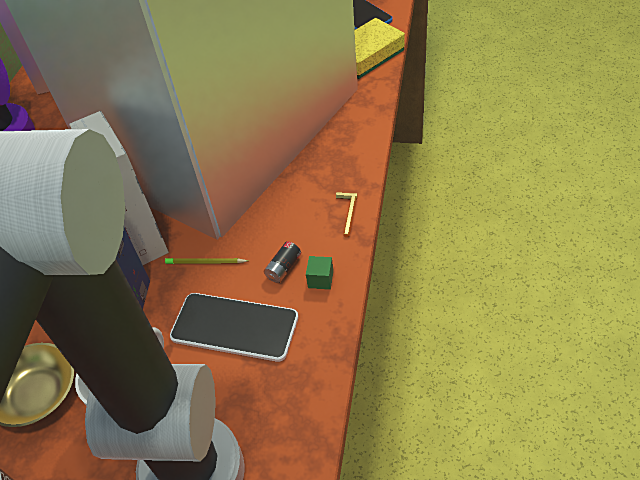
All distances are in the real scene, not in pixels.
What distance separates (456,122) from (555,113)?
29.2cm

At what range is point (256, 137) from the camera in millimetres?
883

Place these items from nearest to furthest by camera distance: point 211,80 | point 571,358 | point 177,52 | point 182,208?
point 177,52 → point 211,80 → point 182,208 → point 571,358

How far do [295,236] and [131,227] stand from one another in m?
0.21

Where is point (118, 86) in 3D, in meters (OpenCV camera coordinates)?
(-0.231, -0.176, 0.764)

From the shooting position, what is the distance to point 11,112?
106.6 centimetres

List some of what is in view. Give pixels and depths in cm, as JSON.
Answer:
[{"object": "bowl", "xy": [36, 385], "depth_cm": 78.0}, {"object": "pencil", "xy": [204, 260], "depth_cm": 87.4}]

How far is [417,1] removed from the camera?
5.246 ft

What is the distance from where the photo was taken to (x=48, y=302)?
1.307 feet

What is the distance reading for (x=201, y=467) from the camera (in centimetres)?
63.4

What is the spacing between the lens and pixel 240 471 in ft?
2.22

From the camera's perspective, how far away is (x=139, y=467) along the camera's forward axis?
67.4 cm

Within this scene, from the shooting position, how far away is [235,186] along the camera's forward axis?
0.89 m

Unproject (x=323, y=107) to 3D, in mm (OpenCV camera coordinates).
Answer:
(5, -200, 1007)

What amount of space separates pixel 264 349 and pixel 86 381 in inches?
12.43

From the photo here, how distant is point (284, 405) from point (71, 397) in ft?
0.82

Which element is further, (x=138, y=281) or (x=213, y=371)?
(x=138, y=281)

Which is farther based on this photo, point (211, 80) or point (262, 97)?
point (262, 97)
